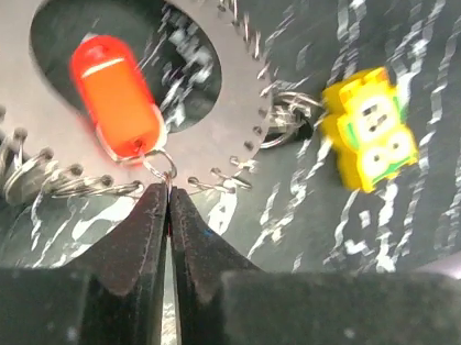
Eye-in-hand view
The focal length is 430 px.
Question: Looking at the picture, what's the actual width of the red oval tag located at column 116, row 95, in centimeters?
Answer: The red oval tag located at column 116, row 95: about 2.9 centimeters.

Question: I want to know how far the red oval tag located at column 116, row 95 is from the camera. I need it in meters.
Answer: About 0.179 meters from the camera.

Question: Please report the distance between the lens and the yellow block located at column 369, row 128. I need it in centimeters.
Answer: It's 27.0 centimeters away.

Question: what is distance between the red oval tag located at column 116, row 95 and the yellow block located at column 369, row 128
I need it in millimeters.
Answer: Estimated: 174 millimeters.

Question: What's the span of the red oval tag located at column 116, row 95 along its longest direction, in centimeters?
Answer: close to 5.6 centimeters

